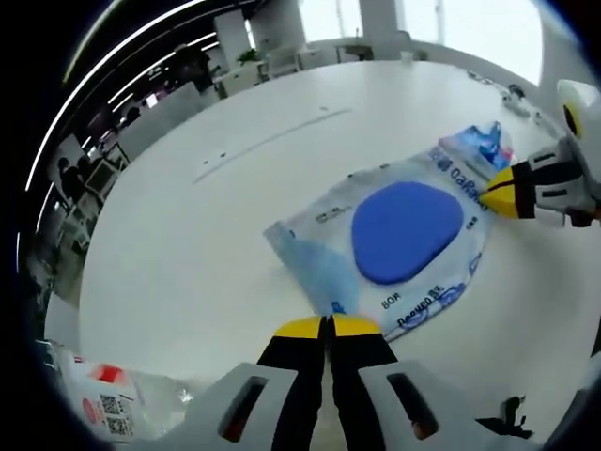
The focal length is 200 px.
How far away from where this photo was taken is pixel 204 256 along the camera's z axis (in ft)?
0.56

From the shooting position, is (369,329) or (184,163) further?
(184,163)

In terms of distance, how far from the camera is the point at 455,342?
98 mm

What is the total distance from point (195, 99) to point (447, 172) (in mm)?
993

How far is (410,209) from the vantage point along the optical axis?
15.2 cm

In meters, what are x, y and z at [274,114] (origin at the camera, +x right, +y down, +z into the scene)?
(-0.096, -0.241, 0.350)

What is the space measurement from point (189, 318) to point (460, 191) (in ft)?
0.92

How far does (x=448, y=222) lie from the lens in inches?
5.57

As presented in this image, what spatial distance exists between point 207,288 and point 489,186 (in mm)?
288

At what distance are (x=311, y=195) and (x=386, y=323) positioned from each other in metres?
0.13

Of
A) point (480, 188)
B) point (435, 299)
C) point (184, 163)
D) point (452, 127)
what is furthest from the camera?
point (184, 163)

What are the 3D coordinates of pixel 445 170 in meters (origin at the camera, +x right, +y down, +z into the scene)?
(0.130, -0.064, 0.173)

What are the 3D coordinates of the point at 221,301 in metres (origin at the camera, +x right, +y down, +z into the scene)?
(-0.082, 0.057, 0.142)

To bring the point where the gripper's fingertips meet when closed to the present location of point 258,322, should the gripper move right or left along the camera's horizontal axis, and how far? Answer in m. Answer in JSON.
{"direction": "left", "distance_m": 0.043}

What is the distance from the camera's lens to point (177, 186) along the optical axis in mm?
260

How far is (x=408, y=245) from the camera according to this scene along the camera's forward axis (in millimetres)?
135

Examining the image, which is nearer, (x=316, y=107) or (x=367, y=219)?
(x=367, y=219)

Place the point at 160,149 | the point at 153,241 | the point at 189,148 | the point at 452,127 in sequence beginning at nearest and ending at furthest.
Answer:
1. the point at 153,241
2. the point at 452,127
3. the point at 189,148
4. the point at 160,149

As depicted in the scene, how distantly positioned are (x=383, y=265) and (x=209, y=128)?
510mm

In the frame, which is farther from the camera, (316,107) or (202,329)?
(316,107)

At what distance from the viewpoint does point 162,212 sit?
0.23 metres

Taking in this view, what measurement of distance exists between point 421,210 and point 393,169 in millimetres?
56

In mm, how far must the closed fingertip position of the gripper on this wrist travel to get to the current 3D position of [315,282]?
18

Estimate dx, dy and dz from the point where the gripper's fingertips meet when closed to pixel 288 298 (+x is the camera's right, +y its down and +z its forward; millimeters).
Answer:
(-21, -2, 13)

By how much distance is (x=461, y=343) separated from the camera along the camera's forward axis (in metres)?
0.10

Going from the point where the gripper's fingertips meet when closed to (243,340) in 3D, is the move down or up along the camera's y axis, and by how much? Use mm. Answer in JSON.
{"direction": "down", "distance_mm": 29}

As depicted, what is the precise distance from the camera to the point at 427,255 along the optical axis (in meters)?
0.13
